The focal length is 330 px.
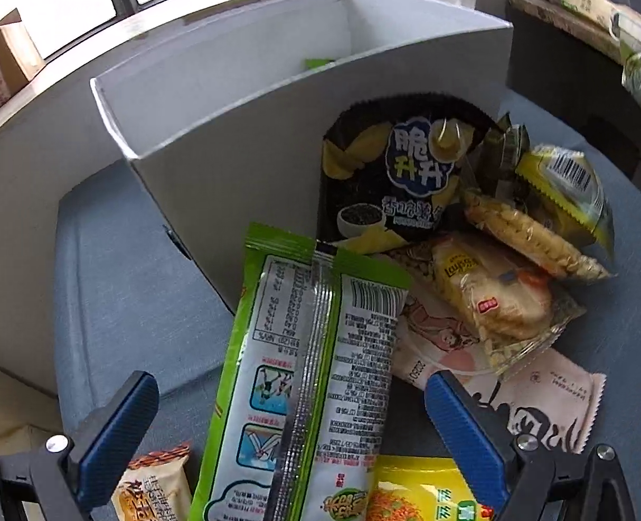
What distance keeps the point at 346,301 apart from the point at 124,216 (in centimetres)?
23.8

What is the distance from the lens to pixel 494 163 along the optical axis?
17.8 centimetres

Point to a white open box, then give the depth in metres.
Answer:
[300,88], 0.116 metres

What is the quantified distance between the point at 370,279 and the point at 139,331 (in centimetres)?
15.6

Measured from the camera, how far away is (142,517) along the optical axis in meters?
0.106

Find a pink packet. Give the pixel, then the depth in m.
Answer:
(527, 400), 0.125 m

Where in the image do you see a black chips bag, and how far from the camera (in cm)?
(398, 178), 16.5 cm

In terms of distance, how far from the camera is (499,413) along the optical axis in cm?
12.2

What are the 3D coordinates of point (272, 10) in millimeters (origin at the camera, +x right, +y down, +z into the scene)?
(-42, -254, 254)

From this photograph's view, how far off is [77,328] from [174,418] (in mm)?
119

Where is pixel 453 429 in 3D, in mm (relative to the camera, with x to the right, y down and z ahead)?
(41, 50, 83)

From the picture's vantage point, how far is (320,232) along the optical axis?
18.1 cm

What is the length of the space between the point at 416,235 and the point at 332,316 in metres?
0.076

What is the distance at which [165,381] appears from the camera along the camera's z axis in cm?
17.0

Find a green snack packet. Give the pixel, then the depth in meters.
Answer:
(300, 389), 0.113 meters

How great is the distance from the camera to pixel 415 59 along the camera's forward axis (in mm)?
142

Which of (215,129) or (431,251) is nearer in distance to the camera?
(215,129)

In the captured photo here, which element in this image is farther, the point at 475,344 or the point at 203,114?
the point at 203,114

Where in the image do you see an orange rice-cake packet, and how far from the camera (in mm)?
[152, 511], 110 mm

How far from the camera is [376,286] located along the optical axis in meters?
0.145

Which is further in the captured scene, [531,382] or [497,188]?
[497,188]

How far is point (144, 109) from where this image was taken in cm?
24.4
